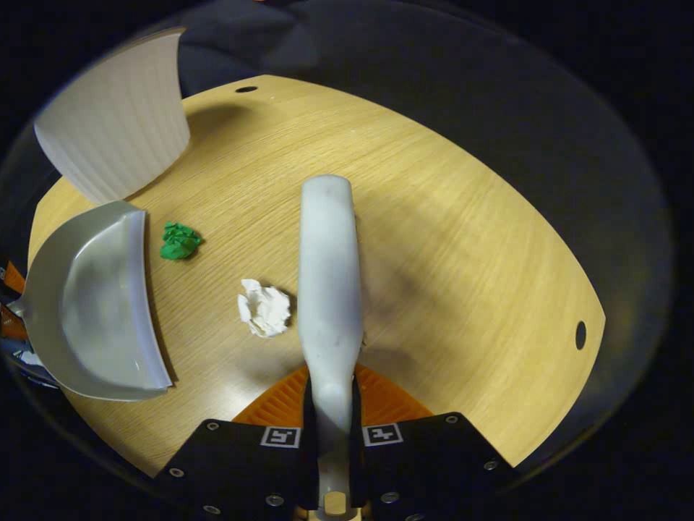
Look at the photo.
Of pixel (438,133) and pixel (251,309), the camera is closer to pixel (251,309).
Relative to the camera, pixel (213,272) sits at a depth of 6.2 inches.
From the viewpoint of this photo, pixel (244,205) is 7.4 inches away.
